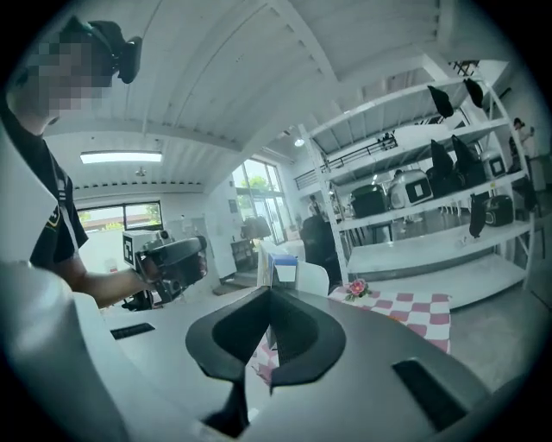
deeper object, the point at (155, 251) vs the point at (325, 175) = point at (325, 175)
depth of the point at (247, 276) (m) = 2.76
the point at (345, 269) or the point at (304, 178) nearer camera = point at (345, 269)
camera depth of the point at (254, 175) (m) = 5.50
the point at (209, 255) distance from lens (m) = 2.79
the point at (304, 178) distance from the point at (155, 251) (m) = 7.46
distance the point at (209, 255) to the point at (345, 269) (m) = 2.82
